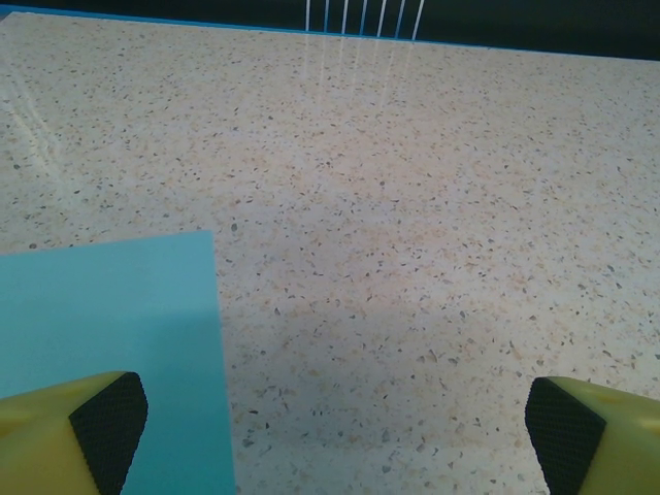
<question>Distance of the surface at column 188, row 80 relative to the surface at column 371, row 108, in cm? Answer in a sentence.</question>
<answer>As the crow flies, the surface at column 371, row 108 to the surface at column 188, row 80 is 14.4 cm.</answer>
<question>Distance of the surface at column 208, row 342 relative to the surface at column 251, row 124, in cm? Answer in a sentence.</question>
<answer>As the crow flies, the surface at column 251, row 124 to the surface at column 208, row 342 is 16.5 cm.</answer>
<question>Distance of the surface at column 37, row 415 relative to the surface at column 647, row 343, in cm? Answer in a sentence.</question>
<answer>As the crow flies, the surface at column 647, row 343 to the surface at column 37, row 415 is 24.2 cm.</answer>
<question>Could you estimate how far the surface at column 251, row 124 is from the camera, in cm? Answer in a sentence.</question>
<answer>The surface at column 251, row 124 lies at roughly 28.0 cm from the camera.</answer>
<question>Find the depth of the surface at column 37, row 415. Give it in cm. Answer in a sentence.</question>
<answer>The distance from the camera to the surface at column 37, row 415 is 7.1 cm.</answer>
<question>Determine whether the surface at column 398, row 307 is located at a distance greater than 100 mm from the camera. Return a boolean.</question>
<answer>true</answer>
